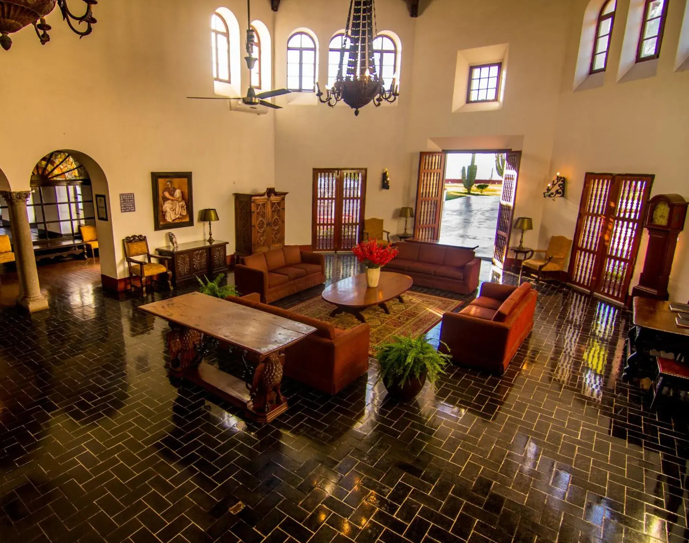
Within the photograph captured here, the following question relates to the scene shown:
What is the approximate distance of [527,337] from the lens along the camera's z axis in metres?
7.42

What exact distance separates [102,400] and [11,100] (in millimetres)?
5374

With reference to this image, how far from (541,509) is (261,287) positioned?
607 centimetres

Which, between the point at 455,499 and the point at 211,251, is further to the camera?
the point at 211,251

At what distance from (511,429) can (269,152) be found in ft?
33.2

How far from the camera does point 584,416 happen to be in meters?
5.12

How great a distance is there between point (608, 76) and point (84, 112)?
11079 millimetres

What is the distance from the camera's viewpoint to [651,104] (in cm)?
837

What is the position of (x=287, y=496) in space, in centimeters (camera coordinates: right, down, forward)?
(-51, 202, 374)

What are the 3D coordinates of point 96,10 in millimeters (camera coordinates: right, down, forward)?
(-4653, -4909, 7820)

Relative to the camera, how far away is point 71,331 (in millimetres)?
7066

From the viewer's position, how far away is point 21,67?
22.7 feet

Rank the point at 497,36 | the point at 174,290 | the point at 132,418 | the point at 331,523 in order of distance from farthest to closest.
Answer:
the point at 497,36
the point at 174,290
the point at 132,418
the point at 331,523

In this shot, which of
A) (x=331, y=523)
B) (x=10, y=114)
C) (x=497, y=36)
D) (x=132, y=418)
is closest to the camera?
(x=331, y=523)

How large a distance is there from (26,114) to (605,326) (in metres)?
11.2

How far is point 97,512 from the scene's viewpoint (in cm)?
352

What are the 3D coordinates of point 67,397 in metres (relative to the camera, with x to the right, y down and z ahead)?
(-3.45, 1.57, 5.17)

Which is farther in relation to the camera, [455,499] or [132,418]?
[132,418]

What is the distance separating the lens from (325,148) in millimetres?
12609

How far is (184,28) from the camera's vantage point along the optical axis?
9.34 metres

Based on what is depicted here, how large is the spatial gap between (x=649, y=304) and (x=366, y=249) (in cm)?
463

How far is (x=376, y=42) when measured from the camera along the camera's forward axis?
12.5m

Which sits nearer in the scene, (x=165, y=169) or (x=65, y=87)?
(x=65, y=87)
